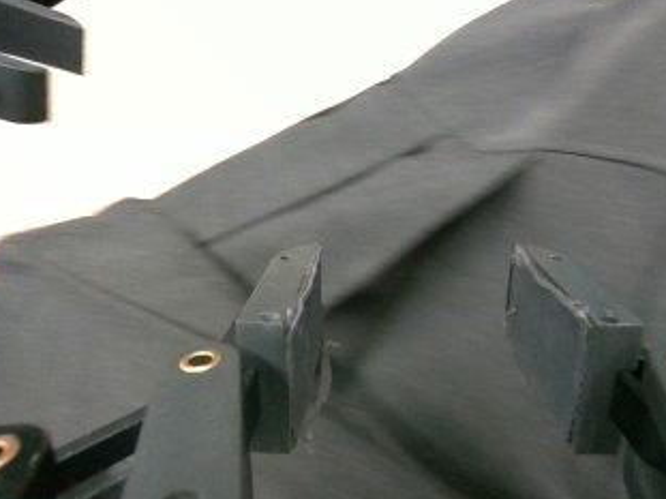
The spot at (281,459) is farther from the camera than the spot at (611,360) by 4.0 in.
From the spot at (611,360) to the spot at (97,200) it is 11.0 in.
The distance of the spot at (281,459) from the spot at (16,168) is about 10.7 in.
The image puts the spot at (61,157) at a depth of 12.3 in.
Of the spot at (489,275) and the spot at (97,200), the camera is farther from the spot at (97,200).
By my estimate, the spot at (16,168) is 12.5 in from the camera.
